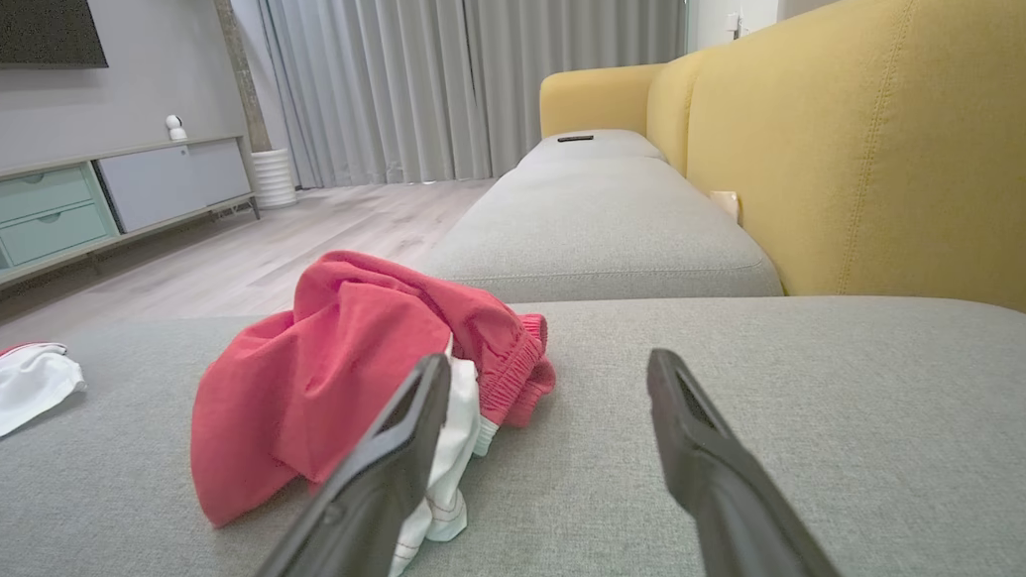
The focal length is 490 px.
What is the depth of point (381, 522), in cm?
7.2
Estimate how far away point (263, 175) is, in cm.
312.2
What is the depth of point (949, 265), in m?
0.57
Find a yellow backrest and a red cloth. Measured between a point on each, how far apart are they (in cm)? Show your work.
Yellow backrest: at (909, 118), depth ≈ 51.3 cm
Red cloth: at (305, 376), depth ≈ 21.8 cm
Offset in the image plane ≈ 56.0 cm
Depth offset = 51.3 - 21.8 = 29.5 cm
Distance = √(offset in the image plane² + depth offset²) = √(56.0² + 29.5²) = 63.3 cm
